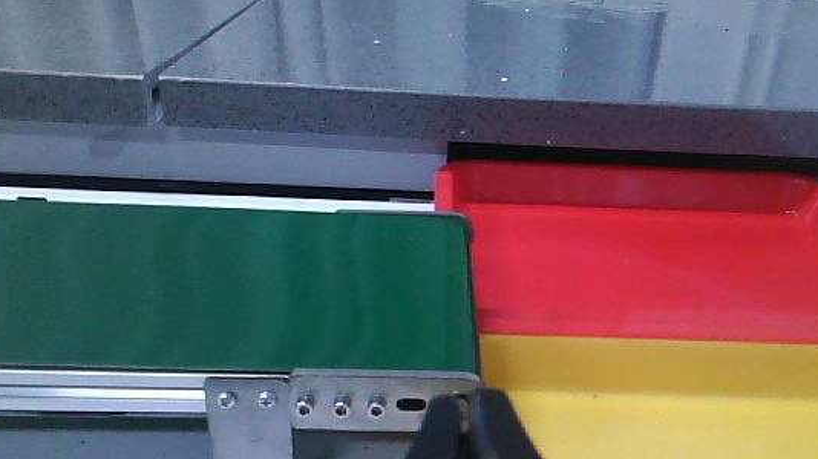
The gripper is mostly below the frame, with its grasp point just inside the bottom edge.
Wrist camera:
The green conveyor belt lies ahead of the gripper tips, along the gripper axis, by 225 mm.
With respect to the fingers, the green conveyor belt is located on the left.
